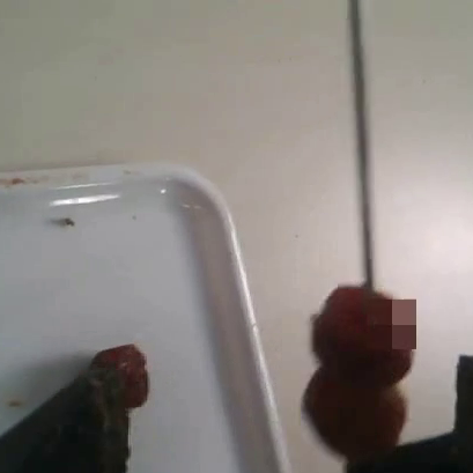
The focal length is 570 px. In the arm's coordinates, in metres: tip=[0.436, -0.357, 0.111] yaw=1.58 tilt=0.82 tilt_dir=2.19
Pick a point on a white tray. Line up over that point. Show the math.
White tray: at (23, 292)
Where the gripper would land: (65, 356)
Offset right in the picture ~ -0.015 m
Offset up in the picture ~ 0.024 m
Picture right, in the arm's axes = (cos(yaw), sin(yaw)) = (cos(1.58), sin(1.58)) = (-0.009, 1.000)
Picture up, in the arm's axes = (-sin(yaw), cos(yaw)) = (-1.000, -0.009)
Move = offset right * picture right + offset up * picture up = -0.015 * (-0.009, 1.000) + 0.024 * (-1.000, -0.009) = (-0.024, -0.015) m
New position = tip + move = (0.436, -0.357) + (-0.024, -0.015) = (0.412, -0.372) m
Length of the move = sqrt((-0.024)**2 + (-0.015)**2) = 0.028 m
Lined up before moving (within 0.02 m)? 0.028 >= 0.02, so no
